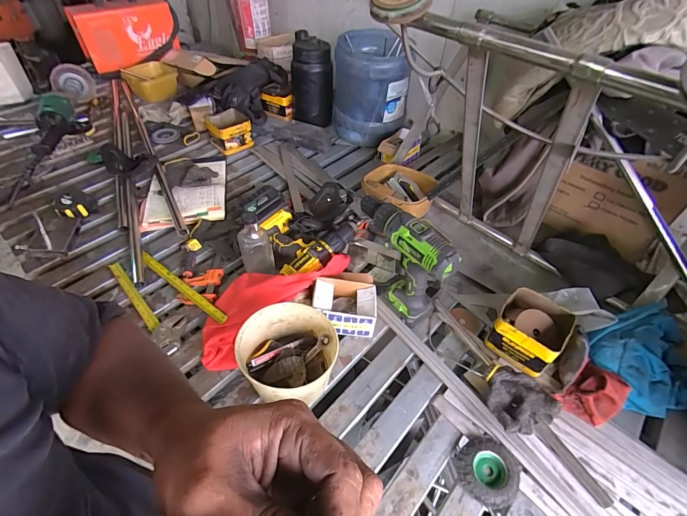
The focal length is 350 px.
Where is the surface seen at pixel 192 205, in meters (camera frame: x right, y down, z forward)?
(-0.401, -0.140, 0.944)

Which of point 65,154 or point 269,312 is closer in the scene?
point 269,312

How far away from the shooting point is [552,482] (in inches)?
21.88

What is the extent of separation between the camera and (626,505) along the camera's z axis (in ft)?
1.781

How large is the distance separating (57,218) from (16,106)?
72.3 cm

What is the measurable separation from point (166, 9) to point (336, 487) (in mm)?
1839

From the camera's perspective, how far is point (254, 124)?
3.920ft

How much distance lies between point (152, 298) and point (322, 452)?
0.708 m

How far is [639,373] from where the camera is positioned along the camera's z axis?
658mm

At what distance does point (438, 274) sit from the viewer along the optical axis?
0.591 m

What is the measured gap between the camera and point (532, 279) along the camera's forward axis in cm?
82.7

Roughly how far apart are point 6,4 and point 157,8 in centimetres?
79.9

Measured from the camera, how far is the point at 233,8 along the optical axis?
134.6 centimetres

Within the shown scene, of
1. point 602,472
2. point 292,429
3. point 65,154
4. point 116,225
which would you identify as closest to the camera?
point 292,429

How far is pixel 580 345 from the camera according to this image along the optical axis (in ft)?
2.061

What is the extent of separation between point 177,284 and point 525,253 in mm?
809

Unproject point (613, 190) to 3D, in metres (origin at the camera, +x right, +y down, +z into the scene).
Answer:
(0.602, -0.150, 0.790)

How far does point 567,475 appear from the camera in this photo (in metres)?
0.564

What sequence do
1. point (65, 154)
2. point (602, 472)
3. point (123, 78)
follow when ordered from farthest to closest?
point (123, 78) > point (65, 154) > point (602, 472)

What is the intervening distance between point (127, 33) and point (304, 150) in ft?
3.247

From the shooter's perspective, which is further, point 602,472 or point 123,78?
point 123,78

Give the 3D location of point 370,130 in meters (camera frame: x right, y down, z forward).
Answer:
(0.087, -0.406, 1.131)
